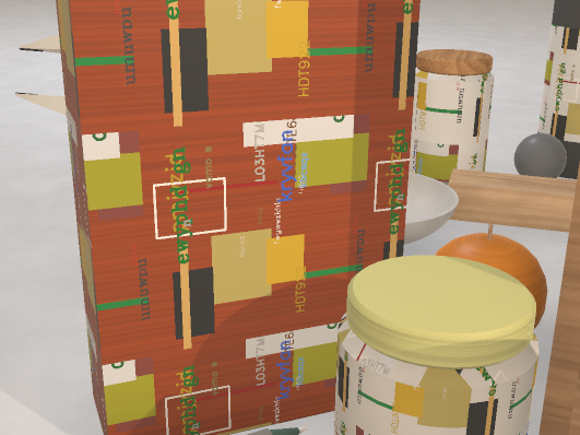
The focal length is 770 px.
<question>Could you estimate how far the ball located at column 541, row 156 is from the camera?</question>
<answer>0.768 m</answer>
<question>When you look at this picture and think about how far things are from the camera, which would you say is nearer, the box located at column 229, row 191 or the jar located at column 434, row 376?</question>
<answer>the jar</answer>
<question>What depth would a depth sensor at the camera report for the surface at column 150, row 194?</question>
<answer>0.339 m</answer>
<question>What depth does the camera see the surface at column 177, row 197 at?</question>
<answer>0.344 m</answer>
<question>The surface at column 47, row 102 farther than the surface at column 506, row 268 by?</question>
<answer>0.451 m</answer>
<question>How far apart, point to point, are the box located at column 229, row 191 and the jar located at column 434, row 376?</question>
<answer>0.128 m</answer>
